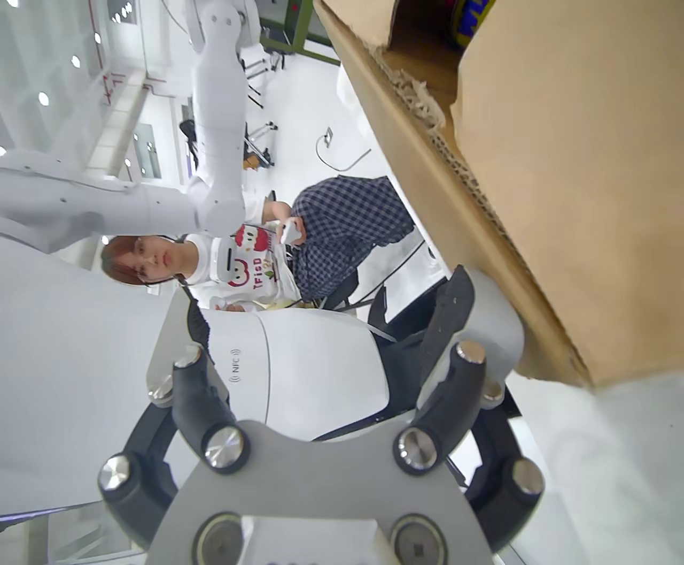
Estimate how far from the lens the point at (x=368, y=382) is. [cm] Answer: 37.6 cm
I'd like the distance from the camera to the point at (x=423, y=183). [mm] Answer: 113 mm
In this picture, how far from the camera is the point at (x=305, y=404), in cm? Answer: 31.7 cm
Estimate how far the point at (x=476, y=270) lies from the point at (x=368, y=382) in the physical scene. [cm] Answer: 32.7 cm
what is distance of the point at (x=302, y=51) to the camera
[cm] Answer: 120.8 cm
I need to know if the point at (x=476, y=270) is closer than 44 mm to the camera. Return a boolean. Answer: false
